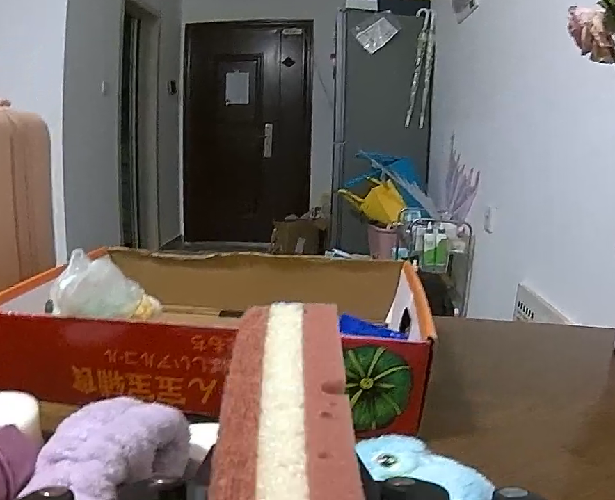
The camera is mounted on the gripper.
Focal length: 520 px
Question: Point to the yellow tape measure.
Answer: There isn't a yellow tape measure in this view.

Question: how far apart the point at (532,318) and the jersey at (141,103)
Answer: I can't see the jersey here.

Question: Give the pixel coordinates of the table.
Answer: (595,460)

